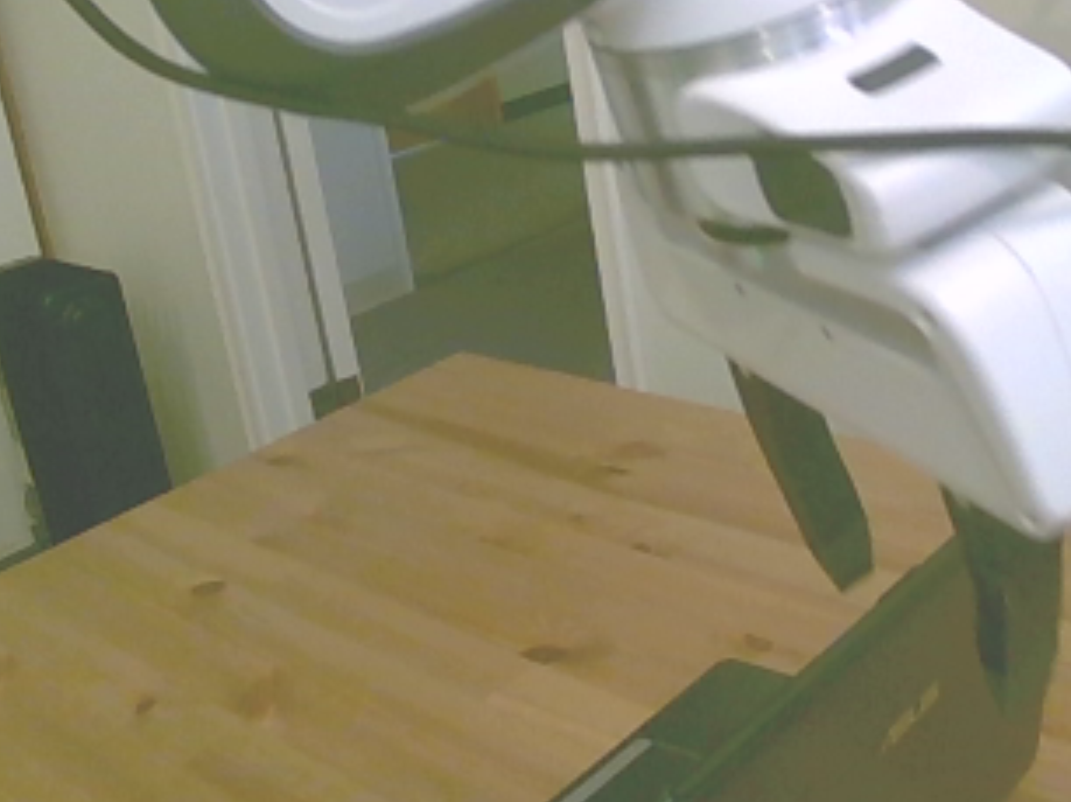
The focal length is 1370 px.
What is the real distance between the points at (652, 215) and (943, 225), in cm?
16.1
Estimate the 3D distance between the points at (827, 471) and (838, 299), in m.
0.117
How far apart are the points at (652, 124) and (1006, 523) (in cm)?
13.7
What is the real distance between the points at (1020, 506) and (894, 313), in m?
0.053
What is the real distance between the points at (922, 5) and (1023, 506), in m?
0.122
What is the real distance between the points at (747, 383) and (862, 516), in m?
0.063
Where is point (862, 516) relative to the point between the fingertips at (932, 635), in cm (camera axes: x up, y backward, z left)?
3.1, -3.0, 1.8
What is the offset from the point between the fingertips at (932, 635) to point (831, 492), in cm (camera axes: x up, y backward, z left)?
4.1, -2.1, 3.0
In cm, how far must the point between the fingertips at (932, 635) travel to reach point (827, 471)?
6.0
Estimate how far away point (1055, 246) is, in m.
0.299
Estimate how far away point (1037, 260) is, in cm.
29.6
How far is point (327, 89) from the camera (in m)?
0.296
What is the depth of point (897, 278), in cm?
29.8
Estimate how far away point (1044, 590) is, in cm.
37.1
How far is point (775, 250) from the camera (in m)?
0.351
